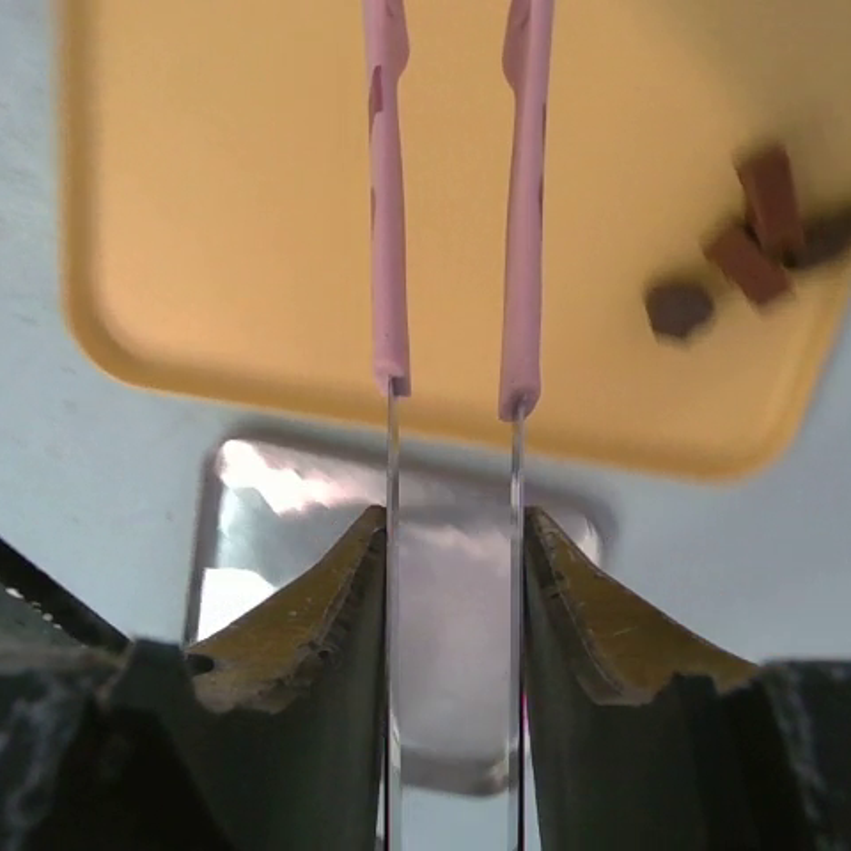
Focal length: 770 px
If the gripper is at the image centre, which way, left or right, must it move in the image to get away from the yellow tray near (213, 105)? Right
Which border of the frame, left or right, lies nearest the yellow tray near (213, 105)? Left
